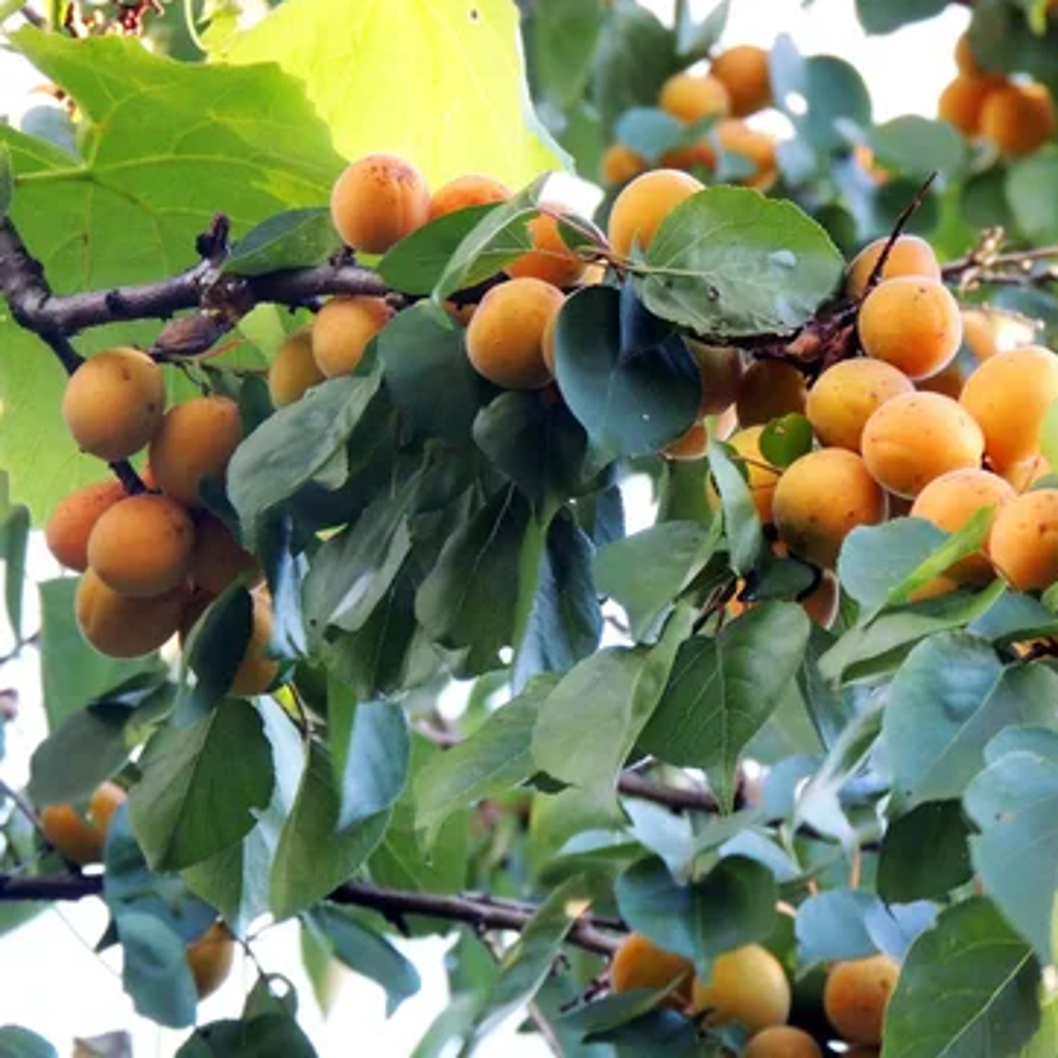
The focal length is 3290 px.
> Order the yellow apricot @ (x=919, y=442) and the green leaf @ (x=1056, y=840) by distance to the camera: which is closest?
green leaf
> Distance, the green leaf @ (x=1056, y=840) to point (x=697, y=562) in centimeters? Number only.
18.6
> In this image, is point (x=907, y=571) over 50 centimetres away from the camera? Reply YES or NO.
YES
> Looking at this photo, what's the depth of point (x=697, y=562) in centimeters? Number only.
101.5
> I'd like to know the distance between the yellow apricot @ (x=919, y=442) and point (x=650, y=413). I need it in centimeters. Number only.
9.4
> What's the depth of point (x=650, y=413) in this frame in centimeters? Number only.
105.8
